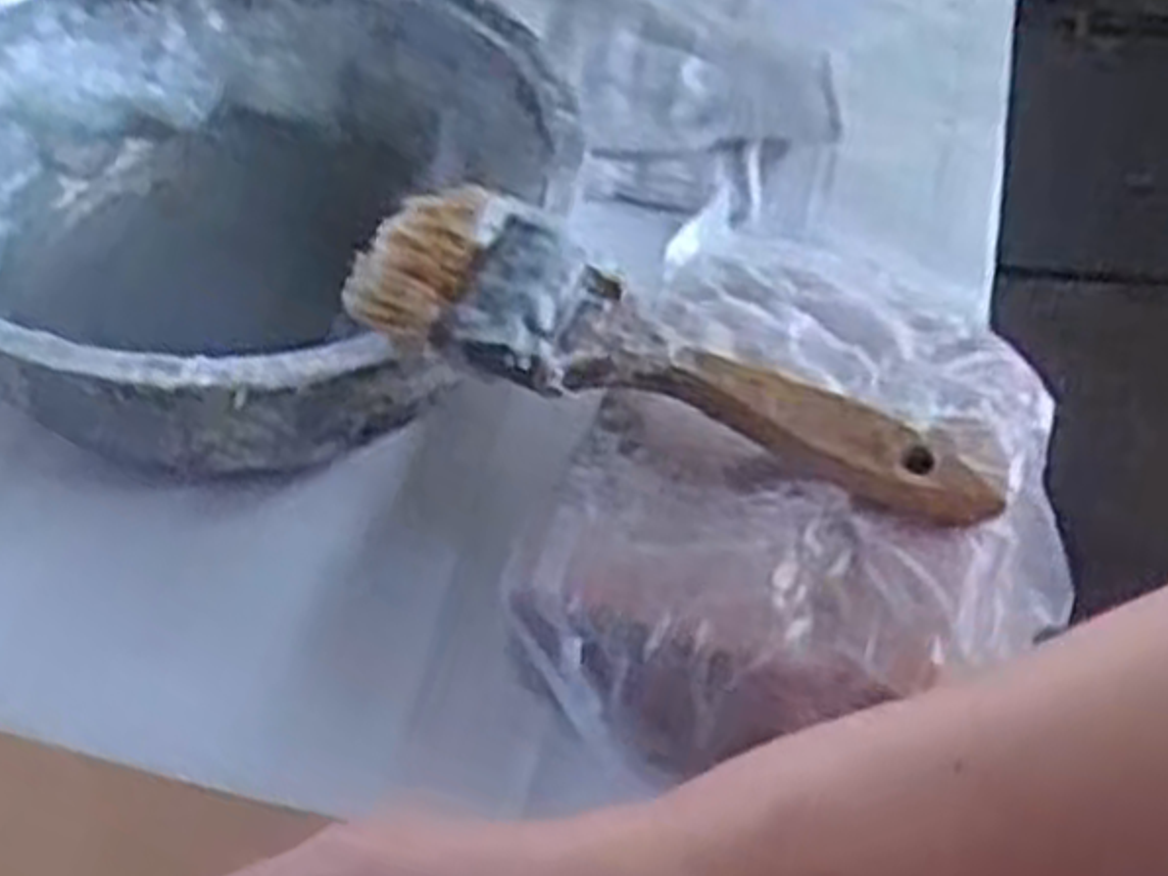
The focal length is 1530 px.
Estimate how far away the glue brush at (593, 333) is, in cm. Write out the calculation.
Edges: (354, 266), (1007, 488)
True size across the view: about 18.2 cm
Apparent size = sqrt((1007 - 354)^2 + (488 - 266)^2) = 690 px
Depth = focal length * true size / apparent size = 1530 * 18.2 / 690 = 40.4 cm
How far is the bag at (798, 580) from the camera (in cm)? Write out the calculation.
Edges: (510, 591), (1074, 591)
True size across the view: about 16.2 cm
Apparent size = 1074 - 510 = 564 px
Depth = focal length * true size / apparent size = 1530 * 16.2 / 564 = 43.9 cm
